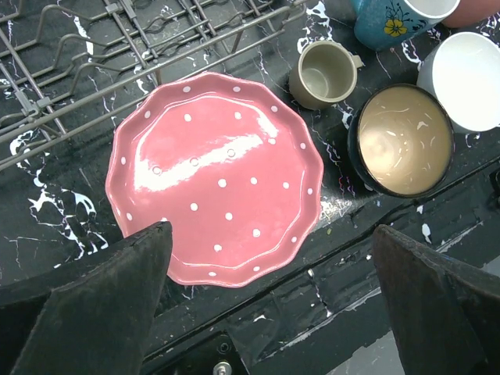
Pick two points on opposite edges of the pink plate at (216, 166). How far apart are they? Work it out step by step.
Real span ≈ 19.2 cm
Edge pixels: (137, 109), (297, 252)
Apparent span = sqrt((297 - 137)^2 + (252 - 109)^2) = 215 px
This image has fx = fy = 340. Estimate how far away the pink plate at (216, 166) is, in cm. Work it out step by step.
Distance from the camera = focal length * real span / apparent span = 340 * 19.2 / 215 = 30.4 cm
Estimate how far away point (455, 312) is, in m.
0.08
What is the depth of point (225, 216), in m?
0.32
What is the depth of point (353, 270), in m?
0.41
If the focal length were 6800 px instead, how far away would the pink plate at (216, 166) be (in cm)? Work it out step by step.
Distance from the camera = focal length * real span / apparent span = 6800 * 19.2 / 215 = 607.3 cm
